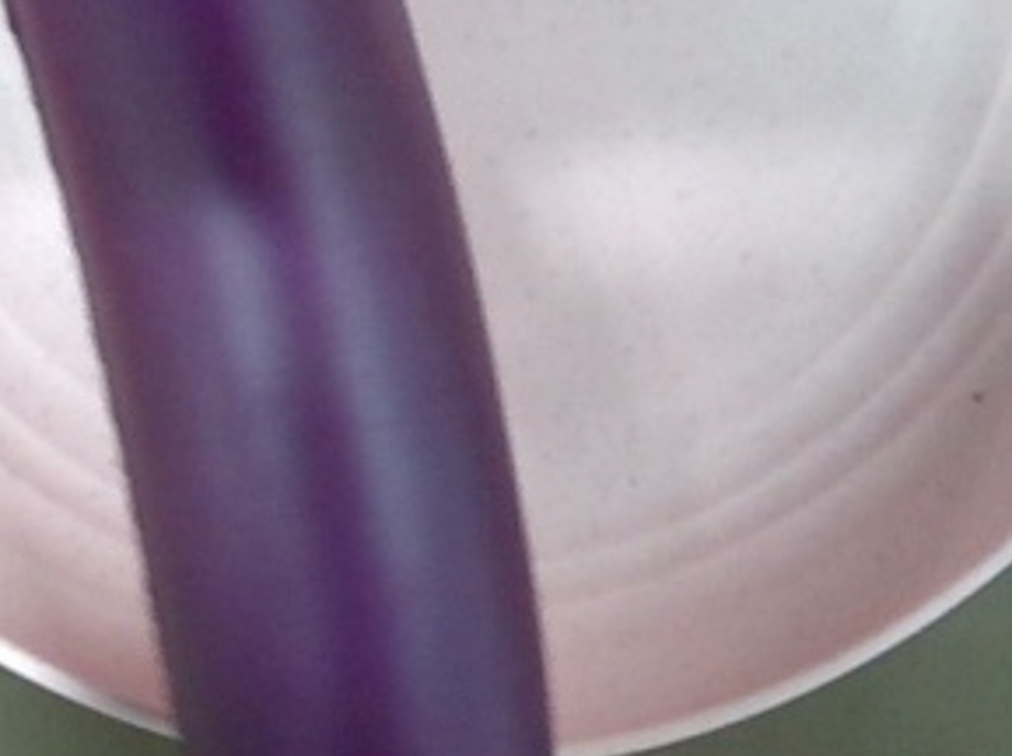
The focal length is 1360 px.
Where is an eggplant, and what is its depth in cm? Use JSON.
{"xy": [306, 439], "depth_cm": 12.9}
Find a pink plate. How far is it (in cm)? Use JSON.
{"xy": [950, 260], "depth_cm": 17.6}
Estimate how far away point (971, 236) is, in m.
0.175
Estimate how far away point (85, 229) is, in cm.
13.8
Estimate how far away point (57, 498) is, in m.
0.173
